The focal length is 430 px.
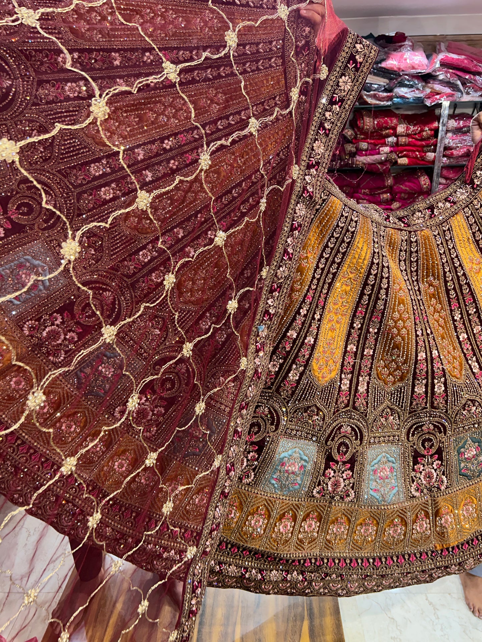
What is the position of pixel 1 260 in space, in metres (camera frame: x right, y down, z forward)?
(-0.24, -0.06, 0.43)

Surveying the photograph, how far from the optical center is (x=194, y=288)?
2.04ft

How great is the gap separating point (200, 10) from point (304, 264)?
43 centimetres

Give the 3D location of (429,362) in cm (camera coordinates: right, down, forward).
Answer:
(42, 9, 95)

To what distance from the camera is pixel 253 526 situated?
0.85 m

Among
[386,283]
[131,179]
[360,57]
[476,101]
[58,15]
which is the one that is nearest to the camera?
[58,15]

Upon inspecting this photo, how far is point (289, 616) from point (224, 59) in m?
1.19

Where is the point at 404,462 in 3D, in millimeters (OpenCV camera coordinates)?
(364, 315, 960)

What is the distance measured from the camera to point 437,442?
0.98 metres

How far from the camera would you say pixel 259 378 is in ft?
2.50

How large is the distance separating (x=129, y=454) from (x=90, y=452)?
0.06 m

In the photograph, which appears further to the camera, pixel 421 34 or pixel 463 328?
pixel 421 34

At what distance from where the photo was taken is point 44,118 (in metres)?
0.44

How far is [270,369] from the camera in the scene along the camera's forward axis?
0.84 m

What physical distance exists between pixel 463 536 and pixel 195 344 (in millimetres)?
846

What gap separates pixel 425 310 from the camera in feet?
3.20

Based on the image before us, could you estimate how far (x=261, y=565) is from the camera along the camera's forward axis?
0.87 m

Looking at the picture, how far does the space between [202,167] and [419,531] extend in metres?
0.91

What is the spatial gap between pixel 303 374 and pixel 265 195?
37 centimetres

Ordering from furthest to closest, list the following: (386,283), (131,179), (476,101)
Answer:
(476,101), (386,283), (131,179)

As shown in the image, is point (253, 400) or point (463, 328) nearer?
point (253, 400)

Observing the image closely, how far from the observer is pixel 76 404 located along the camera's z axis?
524 millimetres

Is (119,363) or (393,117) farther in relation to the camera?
(393,117)
